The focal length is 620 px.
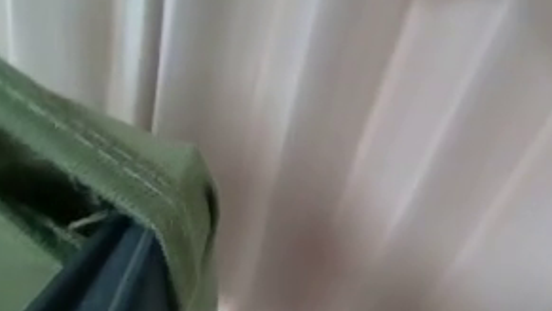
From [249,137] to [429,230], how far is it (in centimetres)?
28.0

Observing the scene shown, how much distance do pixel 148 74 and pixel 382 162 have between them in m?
0.330

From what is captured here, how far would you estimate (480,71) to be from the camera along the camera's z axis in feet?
2.175

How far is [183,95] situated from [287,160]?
0.160 meters

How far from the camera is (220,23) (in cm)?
76.1

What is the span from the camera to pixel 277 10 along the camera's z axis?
2.377 feet

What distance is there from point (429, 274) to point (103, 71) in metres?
0.540

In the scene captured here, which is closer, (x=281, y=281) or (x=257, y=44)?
(x=257, y=44)

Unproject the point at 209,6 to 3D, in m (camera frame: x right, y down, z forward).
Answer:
(-0.072, -0.169, 0.750)

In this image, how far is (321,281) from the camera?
40.29 inches

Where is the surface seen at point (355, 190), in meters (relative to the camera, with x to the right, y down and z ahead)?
(0.110, 0.048, 0.852)

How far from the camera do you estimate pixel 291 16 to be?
72.1cm

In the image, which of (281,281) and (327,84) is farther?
(281,281)

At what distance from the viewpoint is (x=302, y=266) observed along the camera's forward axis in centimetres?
101.6

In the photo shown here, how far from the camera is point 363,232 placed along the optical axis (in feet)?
2.964

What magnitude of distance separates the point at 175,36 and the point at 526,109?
42.9cm

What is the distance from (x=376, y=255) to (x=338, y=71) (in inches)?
12.65

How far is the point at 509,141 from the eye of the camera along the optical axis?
70.0 centimetres

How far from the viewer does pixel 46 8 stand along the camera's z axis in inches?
33.88

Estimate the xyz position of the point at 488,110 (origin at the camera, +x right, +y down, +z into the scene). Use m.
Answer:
(0.243, -0.053, 0.689)

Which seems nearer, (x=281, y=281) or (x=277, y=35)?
(x=277, y=35)
